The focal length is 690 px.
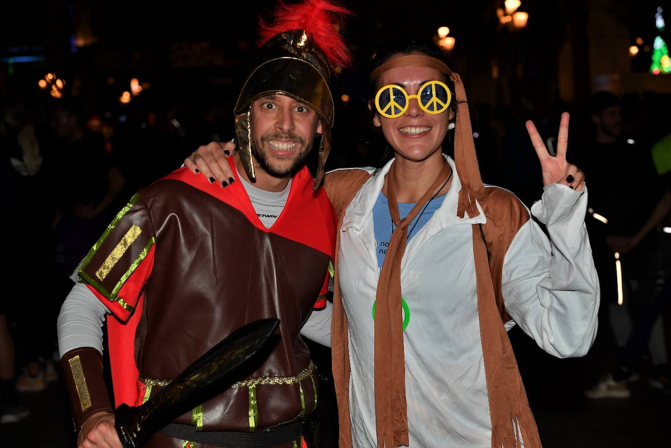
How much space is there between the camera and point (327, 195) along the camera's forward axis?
326 cm

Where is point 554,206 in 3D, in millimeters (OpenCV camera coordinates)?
(717, -58, 2250)

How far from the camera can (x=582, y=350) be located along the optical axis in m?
2.39

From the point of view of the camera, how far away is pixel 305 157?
9.44 ft

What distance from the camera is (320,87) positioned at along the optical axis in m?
2.94

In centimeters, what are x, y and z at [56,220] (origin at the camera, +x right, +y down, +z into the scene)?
(-266, -3, 657)

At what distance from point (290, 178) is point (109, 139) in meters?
9.90

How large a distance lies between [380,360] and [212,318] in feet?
2.16

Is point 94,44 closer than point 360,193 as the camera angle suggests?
No

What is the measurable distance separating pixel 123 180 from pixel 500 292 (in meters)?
5.01

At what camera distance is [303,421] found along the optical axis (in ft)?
8.91

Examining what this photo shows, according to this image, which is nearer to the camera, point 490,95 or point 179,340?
point 179,340

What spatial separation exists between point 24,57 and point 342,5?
24586 millimetres

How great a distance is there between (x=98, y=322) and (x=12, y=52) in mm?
24624

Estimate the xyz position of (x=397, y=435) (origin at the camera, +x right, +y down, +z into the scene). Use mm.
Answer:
(239, 810, 2643)

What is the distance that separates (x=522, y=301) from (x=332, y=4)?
5.13 feet

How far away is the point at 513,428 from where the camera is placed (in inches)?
99.5

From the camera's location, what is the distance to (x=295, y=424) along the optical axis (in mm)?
2680

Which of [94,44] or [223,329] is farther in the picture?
[94,44]

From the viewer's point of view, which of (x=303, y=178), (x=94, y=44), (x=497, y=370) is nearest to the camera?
(x=497, y=370)

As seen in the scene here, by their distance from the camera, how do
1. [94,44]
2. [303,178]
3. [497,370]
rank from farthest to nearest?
[94,44], [303,178], [497,370]

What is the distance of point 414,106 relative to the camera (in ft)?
9.25

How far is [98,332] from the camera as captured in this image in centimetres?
249
